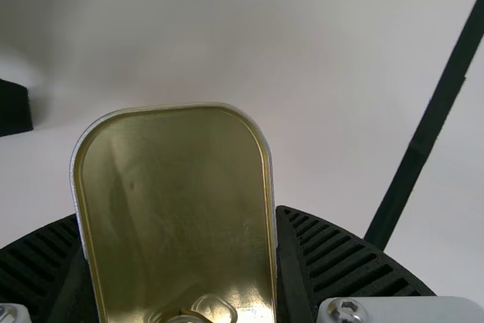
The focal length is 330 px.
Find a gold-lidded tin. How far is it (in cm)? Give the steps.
Location: (170, 181)
Edge pixels: (87, 259), (275, 246)
Size in the image = √((275 - 87)² + (259 - 246)²) = 188 px
True size ≈ 5.2 cm
Depth = focal length · true size / size in the image = 330 · 5.2 / 188 = 9.1 cm
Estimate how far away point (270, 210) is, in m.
0.09
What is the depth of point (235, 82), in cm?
24.6
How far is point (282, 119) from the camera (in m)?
0.25
